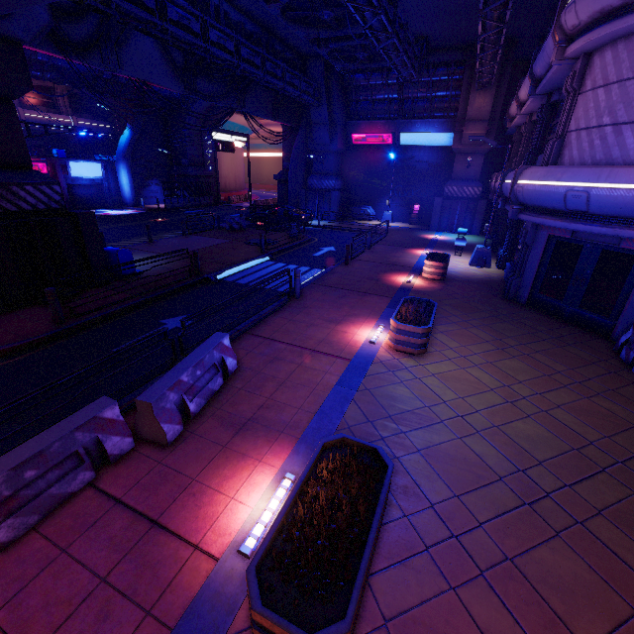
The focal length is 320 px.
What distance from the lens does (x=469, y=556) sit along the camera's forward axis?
12.8 ft

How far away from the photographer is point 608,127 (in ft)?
28.0

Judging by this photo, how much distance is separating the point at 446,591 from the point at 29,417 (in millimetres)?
7453

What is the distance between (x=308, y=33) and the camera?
59.3ft

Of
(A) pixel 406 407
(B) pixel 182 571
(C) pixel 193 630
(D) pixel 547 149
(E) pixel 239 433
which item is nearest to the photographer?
(C) pixel 193 630

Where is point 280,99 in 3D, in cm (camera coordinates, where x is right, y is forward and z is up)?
(-304, 2666, 1828)

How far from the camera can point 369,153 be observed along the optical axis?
31.1 m

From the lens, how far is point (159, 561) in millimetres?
3746

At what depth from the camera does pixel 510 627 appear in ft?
10.8

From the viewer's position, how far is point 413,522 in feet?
14.0

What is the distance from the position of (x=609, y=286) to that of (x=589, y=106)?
5231mm

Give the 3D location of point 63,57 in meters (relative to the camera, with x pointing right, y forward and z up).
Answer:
(-10.84, 13.58, 11.10)

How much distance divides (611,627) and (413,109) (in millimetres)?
32757

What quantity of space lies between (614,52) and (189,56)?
19.3 metres

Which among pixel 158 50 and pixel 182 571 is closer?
pixel 182 571

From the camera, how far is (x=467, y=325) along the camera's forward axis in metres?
10.1

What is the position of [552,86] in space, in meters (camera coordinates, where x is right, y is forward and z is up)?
(9.34, 12.58, 9.14)

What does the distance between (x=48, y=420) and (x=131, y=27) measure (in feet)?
58.2

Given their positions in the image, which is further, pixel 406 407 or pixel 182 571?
pixel 406 407

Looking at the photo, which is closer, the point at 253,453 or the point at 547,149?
the point at 253,453

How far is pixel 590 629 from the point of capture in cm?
331

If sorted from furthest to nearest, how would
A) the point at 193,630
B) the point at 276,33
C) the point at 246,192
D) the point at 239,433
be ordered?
the point at 246,192 > the point at 276,33 > the point at 239,433 > the point at 193,630

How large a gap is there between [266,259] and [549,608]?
16077 millimetres
